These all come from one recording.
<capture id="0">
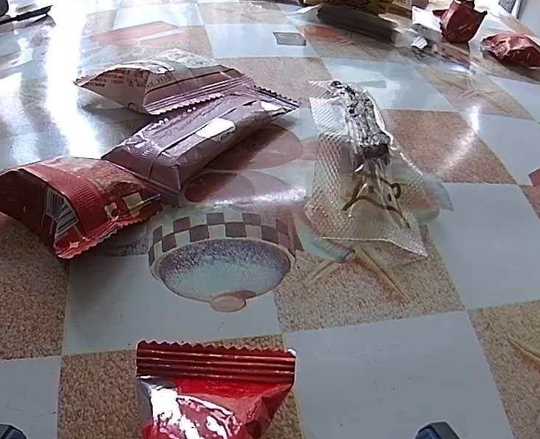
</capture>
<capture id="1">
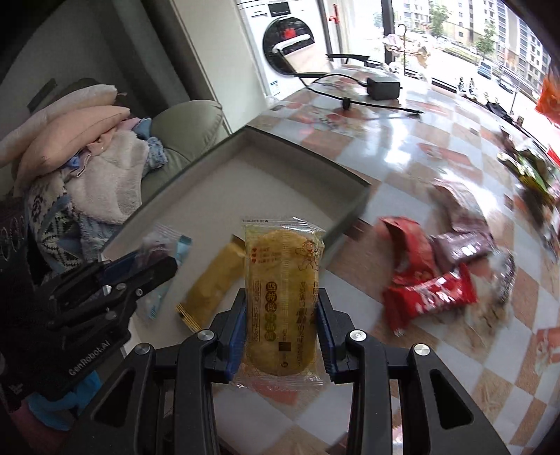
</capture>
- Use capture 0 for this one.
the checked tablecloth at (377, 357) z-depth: 12.7 centimeters
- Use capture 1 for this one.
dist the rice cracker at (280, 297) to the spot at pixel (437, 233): 18.2 centimeters
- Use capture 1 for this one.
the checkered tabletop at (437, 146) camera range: 23.7 centimeters
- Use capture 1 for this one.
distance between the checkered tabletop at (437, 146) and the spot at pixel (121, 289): 39.5 centimeters
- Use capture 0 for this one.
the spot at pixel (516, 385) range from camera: 12.3 centimeters
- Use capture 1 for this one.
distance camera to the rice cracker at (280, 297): 10.3 centimeters
